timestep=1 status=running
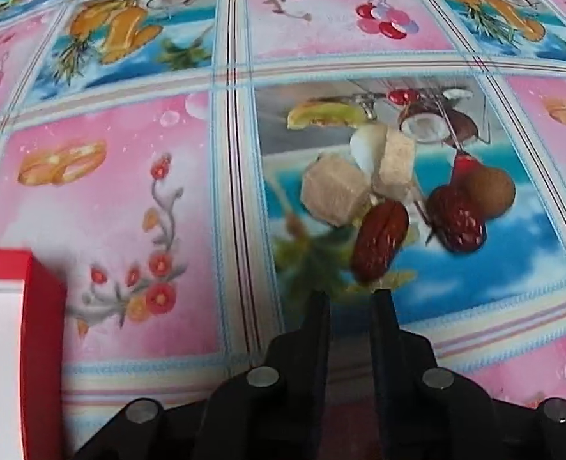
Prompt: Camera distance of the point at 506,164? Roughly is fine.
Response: roughly 16 centimeters

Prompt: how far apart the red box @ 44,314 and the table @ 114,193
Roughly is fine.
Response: roughly 6 centimeters

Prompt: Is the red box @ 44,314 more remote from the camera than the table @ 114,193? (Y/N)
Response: N

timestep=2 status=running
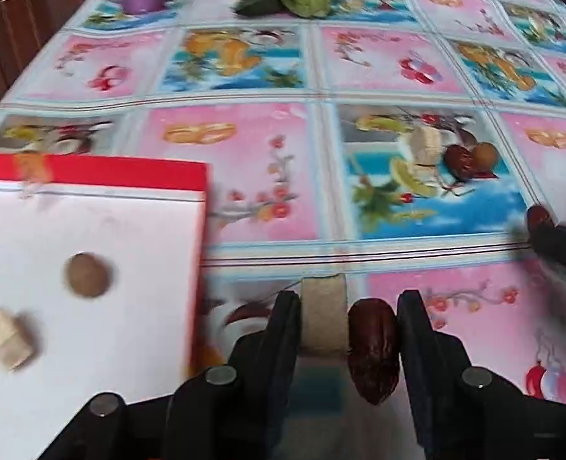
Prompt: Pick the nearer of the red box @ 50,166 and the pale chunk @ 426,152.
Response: the red box

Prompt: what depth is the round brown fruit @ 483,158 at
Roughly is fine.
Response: roughly 23 centimeters

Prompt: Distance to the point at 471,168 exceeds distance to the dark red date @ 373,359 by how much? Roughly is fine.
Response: roughly 13 centimeters

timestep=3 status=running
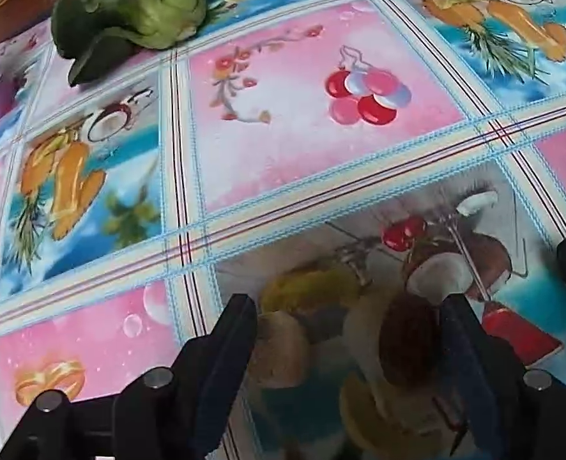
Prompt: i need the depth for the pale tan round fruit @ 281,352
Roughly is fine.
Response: roughly 13 centimeters

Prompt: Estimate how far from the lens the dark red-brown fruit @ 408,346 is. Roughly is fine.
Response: roughly 12 centimeters

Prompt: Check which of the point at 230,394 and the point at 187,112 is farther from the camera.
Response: the point at 187,112

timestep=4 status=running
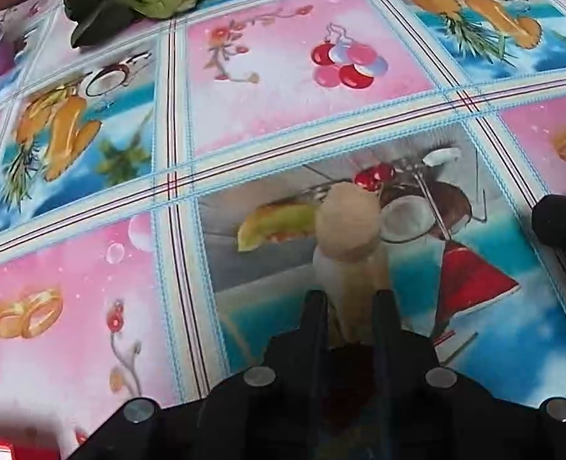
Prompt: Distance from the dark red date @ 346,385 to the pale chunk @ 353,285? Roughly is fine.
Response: roughly 3 centimeters

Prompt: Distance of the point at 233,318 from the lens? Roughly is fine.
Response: roughly 14 centimeters

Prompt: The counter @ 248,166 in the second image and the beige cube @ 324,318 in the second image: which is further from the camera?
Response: the counter

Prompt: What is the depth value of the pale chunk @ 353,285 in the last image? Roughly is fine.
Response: roughly 13 centimeters

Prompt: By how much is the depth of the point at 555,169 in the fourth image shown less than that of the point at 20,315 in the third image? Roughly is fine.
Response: 3 centimeters

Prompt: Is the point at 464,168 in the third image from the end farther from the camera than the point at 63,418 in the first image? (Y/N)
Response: Y

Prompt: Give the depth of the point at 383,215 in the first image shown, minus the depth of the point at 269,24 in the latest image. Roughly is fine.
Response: -9 centimeters

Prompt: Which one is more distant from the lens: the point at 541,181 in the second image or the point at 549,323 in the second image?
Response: the point at 541,181 in the second image

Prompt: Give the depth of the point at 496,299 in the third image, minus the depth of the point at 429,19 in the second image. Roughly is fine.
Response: -29 centimeters

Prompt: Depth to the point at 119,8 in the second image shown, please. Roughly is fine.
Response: roughly 42 centimeters

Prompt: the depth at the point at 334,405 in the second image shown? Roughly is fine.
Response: roughly 16 centimeters

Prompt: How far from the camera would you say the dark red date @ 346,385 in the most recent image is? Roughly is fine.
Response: roughly 12 centimeters

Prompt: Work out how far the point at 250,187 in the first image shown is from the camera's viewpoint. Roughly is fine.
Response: roughly 16 centimeters

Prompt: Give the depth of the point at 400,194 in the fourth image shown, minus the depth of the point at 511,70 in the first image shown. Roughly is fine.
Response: -4 centimeters

